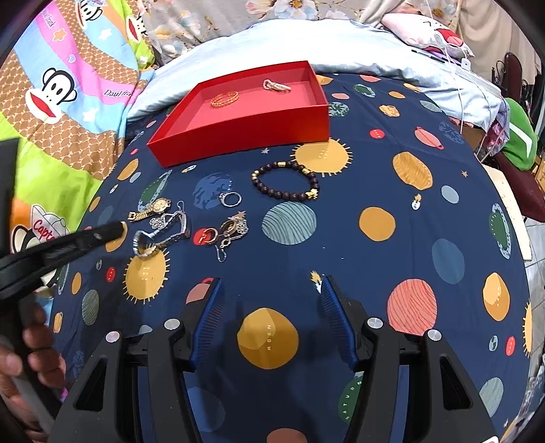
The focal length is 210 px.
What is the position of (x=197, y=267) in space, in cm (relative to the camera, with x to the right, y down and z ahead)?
(-7.0, 4.2, 18.6)

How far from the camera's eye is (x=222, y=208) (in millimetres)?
219

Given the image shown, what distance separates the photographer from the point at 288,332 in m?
0.141

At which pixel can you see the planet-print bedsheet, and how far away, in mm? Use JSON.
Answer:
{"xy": [340, 239], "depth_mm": 174}

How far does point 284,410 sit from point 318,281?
105mm

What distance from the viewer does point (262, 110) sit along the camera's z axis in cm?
32.1

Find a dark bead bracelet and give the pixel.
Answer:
[287, 182]

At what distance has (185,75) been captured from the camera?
0.500m

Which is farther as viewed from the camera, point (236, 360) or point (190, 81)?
point (190, 81)

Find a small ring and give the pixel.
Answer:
[231, 198]

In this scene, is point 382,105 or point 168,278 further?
point 382,105

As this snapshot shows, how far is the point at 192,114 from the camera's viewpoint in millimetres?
362

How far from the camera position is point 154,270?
0.193 meters

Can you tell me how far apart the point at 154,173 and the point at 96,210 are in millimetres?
142

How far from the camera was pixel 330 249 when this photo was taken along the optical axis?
171 millimetres

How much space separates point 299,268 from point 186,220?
13.1cm

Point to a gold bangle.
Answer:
[225, 98]

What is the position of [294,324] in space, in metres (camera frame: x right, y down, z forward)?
(0.016, 0.076, 0.143)

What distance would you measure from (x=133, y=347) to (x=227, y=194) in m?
0.184

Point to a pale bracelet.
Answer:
[277, 85]

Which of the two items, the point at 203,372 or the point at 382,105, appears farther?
the point at 382,105

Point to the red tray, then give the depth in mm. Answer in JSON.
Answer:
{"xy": [244, 127], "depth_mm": 230}

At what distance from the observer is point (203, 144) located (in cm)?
25.1
